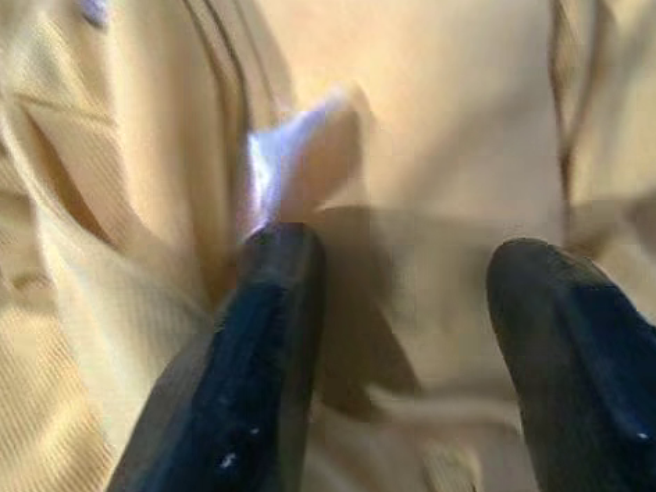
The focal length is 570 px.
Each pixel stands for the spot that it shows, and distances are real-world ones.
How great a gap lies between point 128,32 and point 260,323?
2.56 inches

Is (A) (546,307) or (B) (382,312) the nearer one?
(A) (546,307)

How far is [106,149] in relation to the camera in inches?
4.27

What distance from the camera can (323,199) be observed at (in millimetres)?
109

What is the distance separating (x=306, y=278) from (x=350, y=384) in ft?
0.107

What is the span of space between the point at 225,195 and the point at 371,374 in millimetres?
43

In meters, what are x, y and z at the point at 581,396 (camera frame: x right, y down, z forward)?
(0.029, 0.017, 0.063)

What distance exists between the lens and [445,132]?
10.6cm

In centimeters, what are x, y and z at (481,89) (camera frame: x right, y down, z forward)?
(2.9, -2.9, 10.3)

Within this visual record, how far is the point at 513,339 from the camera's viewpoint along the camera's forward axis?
3.43 inches

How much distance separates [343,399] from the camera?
107mm

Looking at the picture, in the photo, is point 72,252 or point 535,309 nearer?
point 535,309

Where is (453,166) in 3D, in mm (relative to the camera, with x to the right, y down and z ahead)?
(25, -16, 108)

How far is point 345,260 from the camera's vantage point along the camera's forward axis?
0.108 meters

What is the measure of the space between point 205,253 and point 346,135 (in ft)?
0.114

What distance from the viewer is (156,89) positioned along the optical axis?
10.4 centimetres

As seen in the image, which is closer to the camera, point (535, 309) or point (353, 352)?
point (535, 309)

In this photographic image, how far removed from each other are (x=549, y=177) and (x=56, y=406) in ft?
0.342

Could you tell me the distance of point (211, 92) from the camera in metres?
0.112

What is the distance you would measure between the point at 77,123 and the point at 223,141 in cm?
2.7

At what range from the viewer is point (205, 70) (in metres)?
0.111
